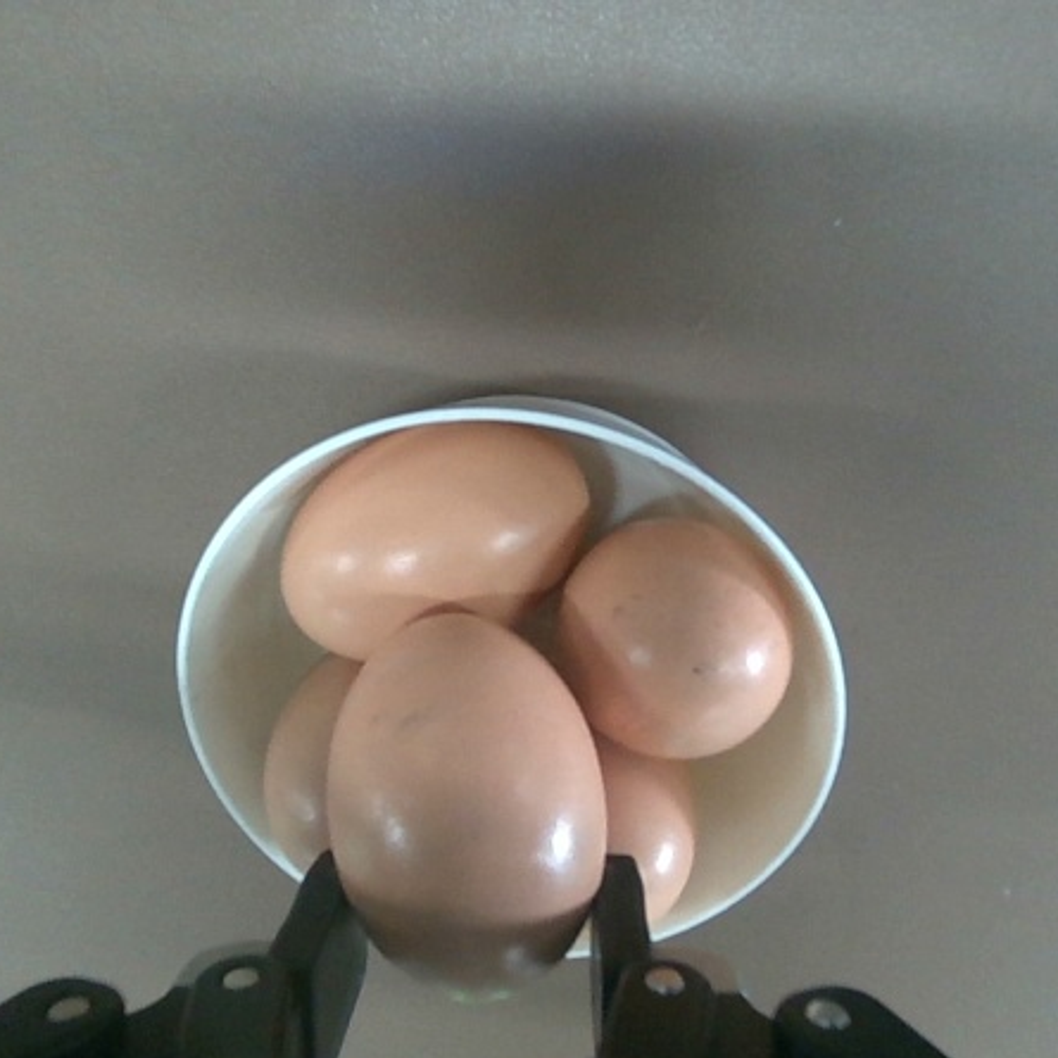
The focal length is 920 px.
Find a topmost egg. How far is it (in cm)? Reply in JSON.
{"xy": [460, 517], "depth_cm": 15.5}
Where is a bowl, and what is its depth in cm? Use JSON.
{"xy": [243, 655], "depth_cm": 17.7}
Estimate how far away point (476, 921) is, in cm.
12.9
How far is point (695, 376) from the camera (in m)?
0.18
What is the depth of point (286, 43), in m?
0.15
